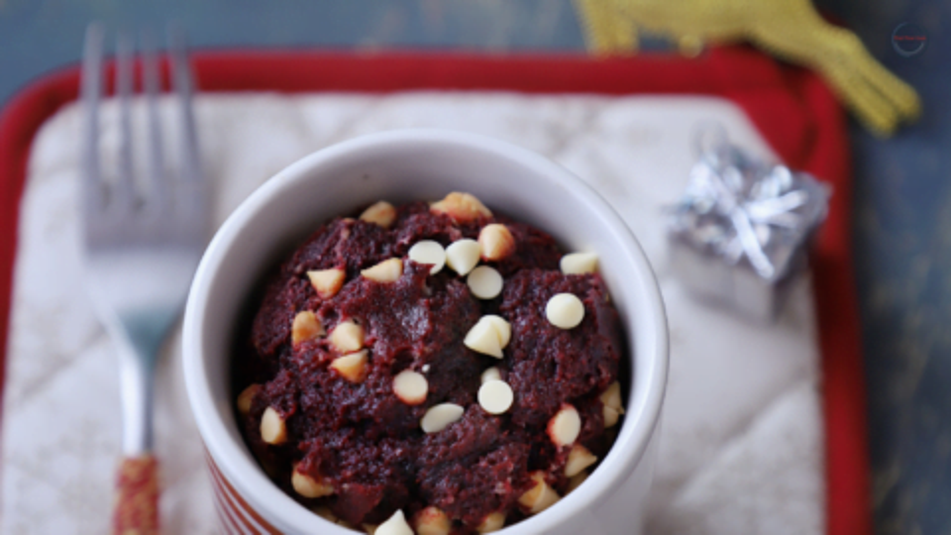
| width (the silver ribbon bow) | 2.7cm. |
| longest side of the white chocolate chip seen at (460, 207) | 1.0cm. |
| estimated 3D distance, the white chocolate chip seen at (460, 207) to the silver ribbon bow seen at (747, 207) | 8.5cm. |
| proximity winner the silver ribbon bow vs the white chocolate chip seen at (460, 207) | The white chocolate chip. |
